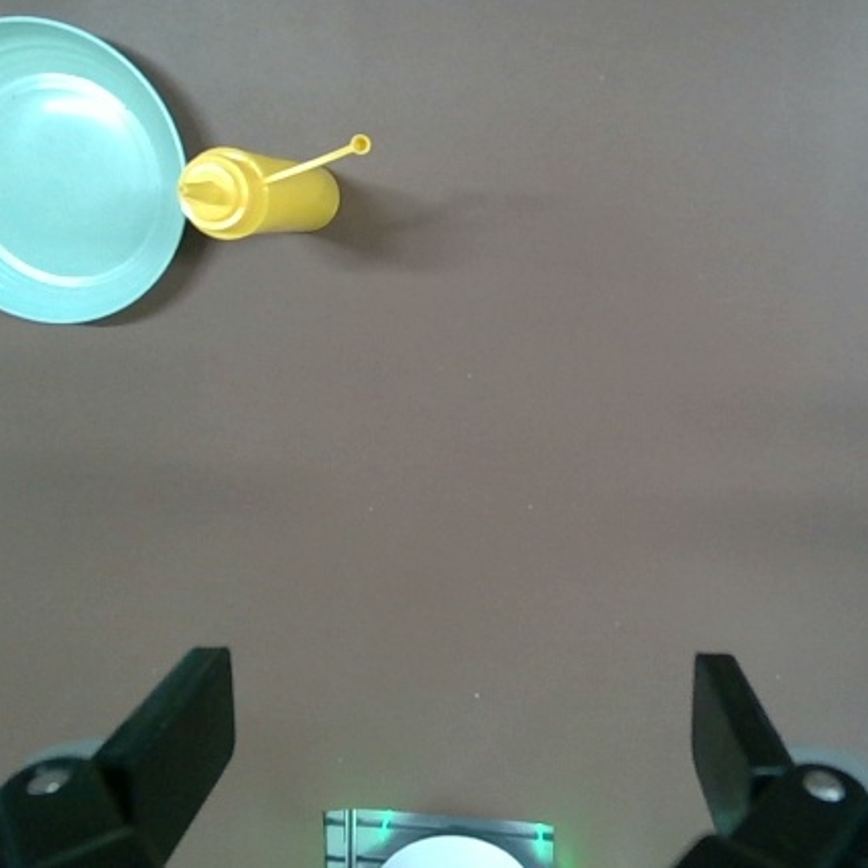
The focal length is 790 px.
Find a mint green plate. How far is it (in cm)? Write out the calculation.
Location: (37, 167)
Endpoints: (38, 19), (38, 320)
Apparent size = 320 - 19 = 301 px
Physical size ≈ 19.8 cm
Depth = focal length × physical size / apparent size = 790 × 19.8 / 301 = 52.0 cm
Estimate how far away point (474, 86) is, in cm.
52.3
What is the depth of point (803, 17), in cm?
50.8
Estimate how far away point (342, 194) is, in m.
0.543
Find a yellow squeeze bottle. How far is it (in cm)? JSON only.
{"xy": [263, 196], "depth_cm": 42.0}
